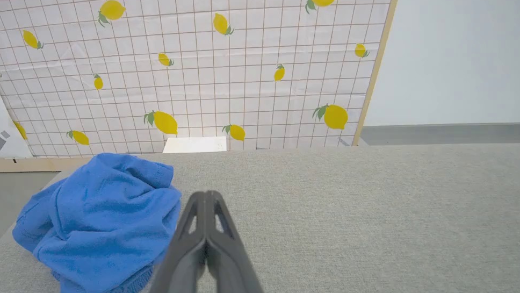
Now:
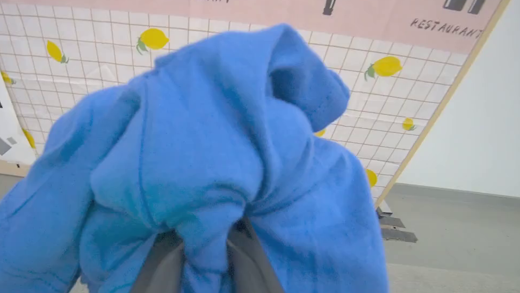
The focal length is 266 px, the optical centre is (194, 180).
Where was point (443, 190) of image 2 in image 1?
[426, 126]
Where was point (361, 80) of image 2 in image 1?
[304, 14]
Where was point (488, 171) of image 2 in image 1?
[466, 98]
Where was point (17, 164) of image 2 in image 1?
[14, 159]
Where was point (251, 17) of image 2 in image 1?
out of view
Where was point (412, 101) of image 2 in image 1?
[358, 26]
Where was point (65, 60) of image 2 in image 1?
[40, 46]
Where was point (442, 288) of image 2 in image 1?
[388, 149]
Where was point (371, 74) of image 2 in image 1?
[311, 6]
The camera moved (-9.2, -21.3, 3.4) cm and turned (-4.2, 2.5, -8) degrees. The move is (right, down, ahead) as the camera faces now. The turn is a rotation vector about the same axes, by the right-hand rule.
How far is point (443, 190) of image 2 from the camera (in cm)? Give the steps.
Same point in image 1: (426, 126)
Lens distortion: too large to triangulate
Estimated depth: about 107.6 cm
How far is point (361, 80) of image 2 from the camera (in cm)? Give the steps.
Same point in image 1: (304, 14)
Lens distortion: small
With the camera's turn undone = (304, 14) rotated by (4.2, -2.5, 8) degrees = (319, 6)
Shift in y = 6 - 80 = -74 px
Pixels from centre = 6 - 180 = -174 px
Depth = (focal length * move down - pixels from centre * move ahead) / shift = (266 * (-21.3) - (-174) * 3.4) / (-74) = (-5665.8 - (-591.6)) / (-74) = -5074.2 / (-74) = 68.6 cm
